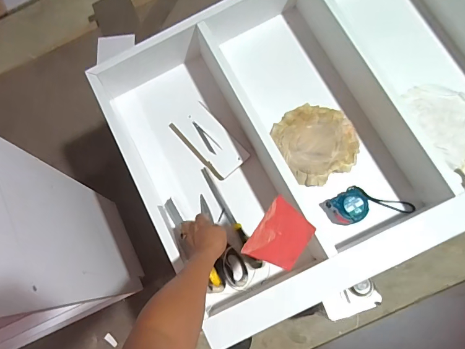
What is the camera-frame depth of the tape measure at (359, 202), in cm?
75.2
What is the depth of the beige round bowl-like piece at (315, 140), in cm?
78.4
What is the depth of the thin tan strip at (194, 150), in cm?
82.0
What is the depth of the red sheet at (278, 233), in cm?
57.6
